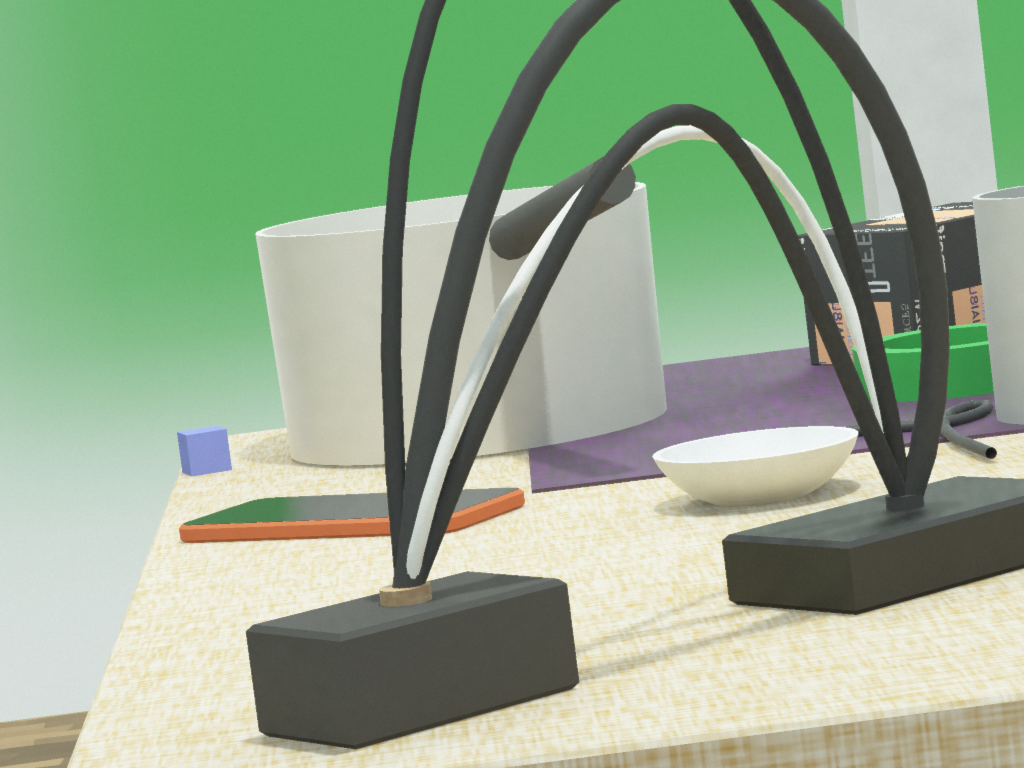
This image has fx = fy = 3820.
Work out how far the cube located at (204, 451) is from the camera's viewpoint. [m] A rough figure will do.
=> about 1.9 m
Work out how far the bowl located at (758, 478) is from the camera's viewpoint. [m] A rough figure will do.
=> about 1.6 m
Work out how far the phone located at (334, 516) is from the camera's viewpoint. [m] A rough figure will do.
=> about 1.7 m
